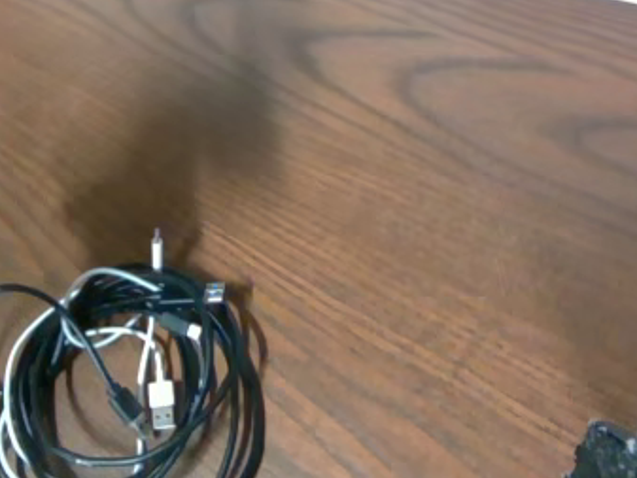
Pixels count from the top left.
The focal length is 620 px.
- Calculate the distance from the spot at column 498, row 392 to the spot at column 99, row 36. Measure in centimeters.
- 42.4cm
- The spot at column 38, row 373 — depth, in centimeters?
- 35.6cm
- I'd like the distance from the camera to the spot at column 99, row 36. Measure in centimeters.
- 51.5cm
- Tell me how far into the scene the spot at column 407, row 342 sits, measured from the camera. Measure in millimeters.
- 336mm
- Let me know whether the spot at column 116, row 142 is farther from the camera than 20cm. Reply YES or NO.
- YES
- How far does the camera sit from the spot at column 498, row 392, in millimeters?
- 315mm
